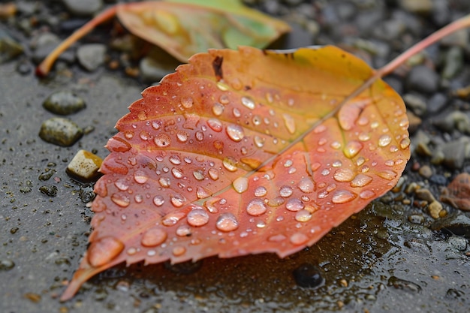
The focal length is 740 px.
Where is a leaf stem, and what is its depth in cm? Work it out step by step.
Position in the image: (73, 39)
Endpoints: (36, 72), (119, 4)
Size in the image = √((119 − 36)² + (72 − 4)²) = 107 px
Physical size ≈ 2.6 cm
Distance = focal length × physical size ÷ size in the image = 740 × 2.6 ÷ 107 = 18.0 cm
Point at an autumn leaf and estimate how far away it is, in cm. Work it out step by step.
Position in the image: (245, 158)
Endpoints: (94, 215), (401, 100)
Size in the image = √((401 − 94)² + (215 − 100)²) = 328 px
Physical size ≈ 6.4 cm
Distance = focal length × physical size ÷ size in the image = 740 × 6.4 ÷ 328 = 14.4 cm
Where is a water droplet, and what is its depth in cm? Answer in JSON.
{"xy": [103, 251], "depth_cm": 12.9}
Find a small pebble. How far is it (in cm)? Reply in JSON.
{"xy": [60, 131], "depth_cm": 16.4}
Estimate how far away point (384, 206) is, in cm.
15.9
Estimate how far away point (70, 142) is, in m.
0.163
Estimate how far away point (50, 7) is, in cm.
20.7
